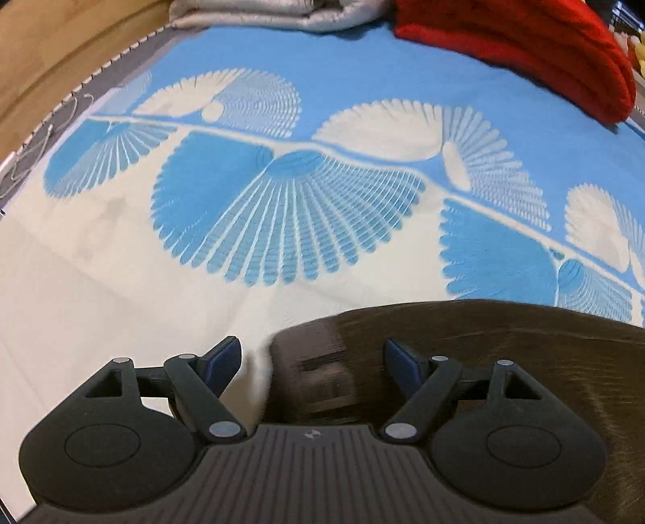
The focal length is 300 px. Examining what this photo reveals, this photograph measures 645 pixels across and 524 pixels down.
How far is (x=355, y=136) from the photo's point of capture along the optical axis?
0.28 meters

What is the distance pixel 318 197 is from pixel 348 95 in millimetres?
176

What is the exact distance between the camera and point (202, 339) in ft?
0.61

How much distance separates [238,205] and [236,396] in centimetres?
14.9

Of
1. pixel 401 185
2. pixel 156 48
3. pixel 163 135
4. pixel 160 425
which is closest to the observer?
pixel 160 425

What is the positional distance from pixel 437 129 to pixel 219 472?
0.34 metres

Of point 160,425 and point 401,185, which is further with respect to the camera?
point 401,185

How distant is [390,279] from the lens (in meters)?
0.20

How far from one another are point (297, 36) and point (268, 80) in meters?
0.20

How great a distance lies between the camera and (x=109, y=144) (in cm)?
30.2

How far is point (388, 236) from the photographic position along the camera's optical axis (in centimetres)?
22.1

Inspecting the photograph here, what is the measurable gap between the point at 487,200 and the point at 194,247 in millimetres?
257

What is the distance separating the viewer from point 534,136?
11.53 inches

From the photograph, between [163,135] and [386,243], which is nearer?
[386,243]

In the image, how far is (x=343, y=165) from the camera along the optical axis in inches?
10.13

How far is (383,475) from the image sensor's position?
0.05 metres

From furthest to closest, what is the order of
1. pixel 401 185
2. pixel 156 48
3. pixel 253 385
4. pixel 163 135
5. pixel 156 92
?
pixel 156 48
pixel 156 92
pixel 163 135
pixel 401 185
pixel 253 385

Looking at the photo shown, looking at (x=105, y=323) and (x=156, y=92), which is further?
(x=156, y=92)

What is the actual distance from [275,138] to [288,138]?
0.046 ft

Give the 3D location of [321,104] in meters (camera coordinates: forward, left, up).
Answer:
(0.309, -0.008, 0.190)

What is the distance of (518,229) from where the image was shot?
0.22 m

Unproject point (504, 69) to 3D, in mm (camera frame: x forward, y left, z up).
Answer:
(395, -368, 388)

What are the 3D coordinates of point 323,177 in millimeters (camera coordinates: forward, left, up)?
(250, -7, 79)
